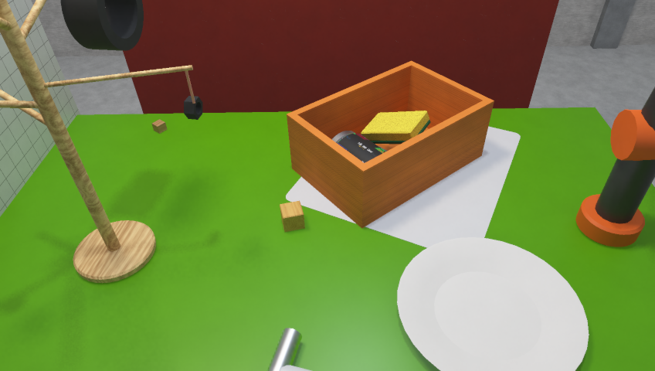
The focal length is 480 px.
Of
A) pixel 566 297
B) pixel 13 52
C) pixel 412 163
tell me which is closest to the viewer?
pixel 13 52

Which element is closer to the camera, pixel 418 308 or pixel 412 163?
pixel 418 308

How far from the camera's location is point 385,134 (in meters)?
0.823

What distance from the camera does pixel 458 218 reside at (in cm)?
78.8

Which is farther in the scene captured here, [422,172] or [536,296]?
[422,172]

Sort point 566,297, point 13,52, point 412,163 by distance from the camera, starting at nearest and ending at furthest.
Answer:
1. point 13,52
2. point 566,297
3. point 412,163

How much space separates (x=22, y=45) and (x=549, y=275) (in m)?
0.719

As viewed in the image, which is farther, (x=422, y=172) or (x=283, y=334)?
(x=422, y=172)

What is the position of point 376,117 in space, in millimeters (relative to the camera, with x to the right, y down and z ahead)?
(90, -124, 877)

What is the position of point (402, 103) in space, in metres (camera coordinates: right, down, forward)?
(0.153, -0.169, 0.984)

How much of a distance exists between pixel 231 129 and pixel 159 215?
0.873ft

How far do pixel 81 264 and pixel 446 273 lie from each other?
54.2cm

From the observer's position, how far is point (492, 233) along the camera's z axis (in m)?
0.761

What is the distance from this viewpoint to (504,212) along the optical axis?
0.797 meters

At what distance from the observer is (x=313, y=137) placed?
779mm

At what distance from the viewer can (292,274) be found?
0.711 metres

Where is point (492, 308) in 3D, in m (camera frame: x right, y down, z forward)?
(0.224, 0.167, 0.653)

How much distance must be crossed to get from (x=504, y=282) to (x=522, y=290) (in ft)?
0.082

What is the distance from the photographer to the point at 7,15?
0.501 meters

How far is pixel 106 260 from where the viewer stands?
0.725 metres

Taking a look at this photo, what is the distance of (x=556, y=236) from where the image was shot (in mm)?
753

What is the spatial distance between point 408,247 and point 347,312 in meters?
0.152

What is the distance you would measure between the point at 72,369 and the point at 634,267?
78.7cm
